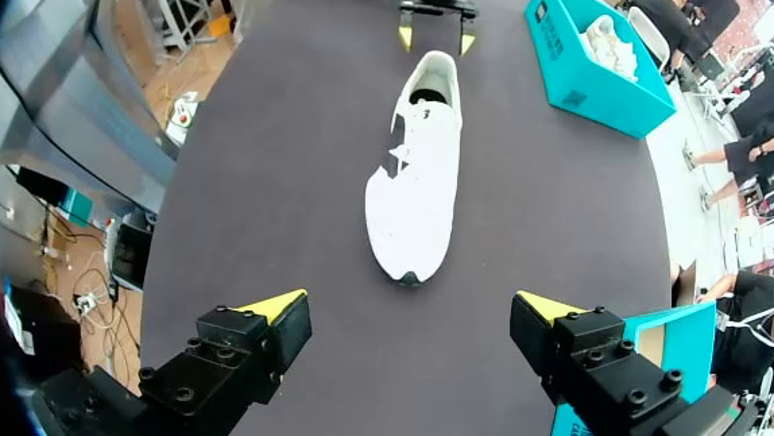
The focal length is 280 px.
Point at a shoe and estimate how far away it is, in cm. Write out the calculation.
Location: (411, 188)
Endpoints: (381, 162), (457, 172)
Apparent size = √((457 - 381)² + (172 - 162)²) = 77 px
Actual size ≈ 9.3 cm
Depth = focal length · actual size / apparent size = 280 · 9.3 / 77 = 33.8 cm
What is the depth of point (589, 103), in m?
0.465
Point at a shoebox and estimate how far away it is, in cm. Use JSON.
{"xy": [585, 89], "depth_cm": 43.7}
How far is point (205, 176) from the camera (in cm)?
34.7
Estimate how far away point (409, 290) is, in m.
0.341
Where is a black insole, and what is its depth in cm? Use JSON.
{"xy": [424, 93], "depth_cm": 37.7}
